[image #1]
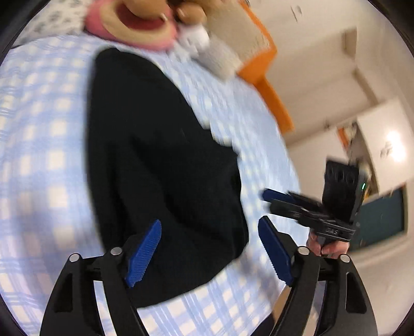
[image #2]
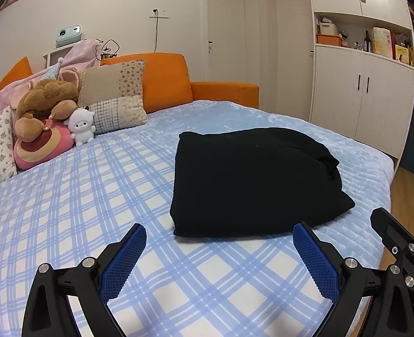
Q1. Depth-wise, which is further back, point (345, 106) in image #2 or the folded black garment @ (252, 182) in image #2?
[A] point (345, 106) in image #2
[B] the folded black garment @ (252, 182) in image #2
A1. [A]

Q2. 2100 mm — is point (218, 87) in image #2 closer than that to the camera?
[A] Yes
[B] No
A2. [A]

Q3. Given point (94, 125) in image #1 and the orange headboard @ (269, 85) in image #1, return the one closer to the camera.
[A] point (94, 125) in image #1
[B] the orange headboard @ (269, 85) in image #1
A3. [A]

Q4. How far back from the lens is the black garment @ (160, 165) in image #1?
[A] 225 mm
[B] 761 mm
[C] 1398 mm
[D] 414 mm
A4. [A]

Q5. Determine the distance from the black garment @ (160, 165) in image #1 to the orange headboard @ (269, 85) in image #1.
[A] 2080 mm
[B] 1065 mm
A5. [B]

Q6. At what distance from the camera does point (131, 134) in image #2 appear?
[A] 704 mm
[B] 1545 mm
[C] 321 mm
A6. [A]

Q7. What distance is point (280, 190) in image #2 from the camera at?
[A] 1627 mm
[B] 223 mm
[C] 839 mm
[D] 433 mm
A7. [B]

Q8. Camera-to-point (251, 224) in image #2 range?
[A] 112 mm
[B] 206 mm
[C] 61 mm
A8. [B]

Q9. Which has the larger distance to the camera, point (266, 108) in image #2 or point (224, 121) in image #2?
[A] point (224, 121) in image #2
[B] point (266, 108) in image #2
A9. [B]

